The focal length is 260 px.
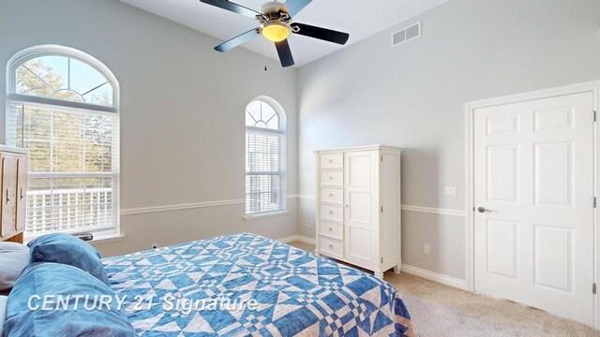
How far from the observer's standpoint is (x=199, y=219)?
140 inches

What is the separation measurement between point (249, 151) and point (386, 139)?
7.06ft

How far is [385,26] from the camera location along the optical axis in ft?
11.4

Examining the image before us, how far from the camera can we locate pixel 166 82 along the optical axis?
328 centimetres

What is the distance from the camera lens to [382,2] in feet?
9.71

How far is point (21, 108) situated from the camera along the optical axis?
8.14 ft

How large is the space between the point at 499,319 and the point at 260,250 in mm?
2181

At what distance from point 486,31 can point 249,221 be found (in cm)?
385

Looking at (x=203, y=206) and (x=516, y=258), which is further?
(x=203, y=206)

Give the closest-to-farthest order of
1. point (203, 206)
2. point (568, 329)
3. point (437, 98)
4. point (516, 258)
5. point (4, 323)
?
point (4, 323) → point (568, 329) → point (516, 258) → point (437, 98) → point (203, 206)

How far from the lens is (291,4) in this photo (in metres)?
1.81

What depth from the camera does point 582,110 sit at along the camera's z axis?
7.27 ft

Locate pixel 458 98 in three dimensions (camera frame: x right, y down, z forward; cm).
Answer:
(179, -79, 290)

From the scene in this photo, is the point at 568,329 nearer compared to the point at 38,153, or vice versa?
the point at 568,329

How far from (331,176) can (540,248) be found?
226 centimetres

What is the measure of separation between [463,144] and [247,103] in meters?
3.02

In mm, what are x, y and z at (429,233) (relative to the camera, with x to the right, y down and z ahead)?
(1579, 793, 3133)

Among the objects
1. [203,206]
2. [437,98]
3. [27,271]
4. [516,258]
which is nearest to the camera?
[27,271]

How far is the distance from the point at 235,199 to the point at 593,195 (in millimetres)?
3909

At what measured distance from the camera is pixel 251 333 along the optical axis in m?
1.06

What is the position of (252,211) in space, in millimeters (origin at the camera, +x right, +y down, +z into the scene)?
(-787, 709, 4281)

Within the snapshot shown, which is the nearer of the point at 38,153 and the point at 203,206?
the point at 38,153

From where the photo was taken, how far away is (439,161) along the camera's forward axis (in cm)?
306
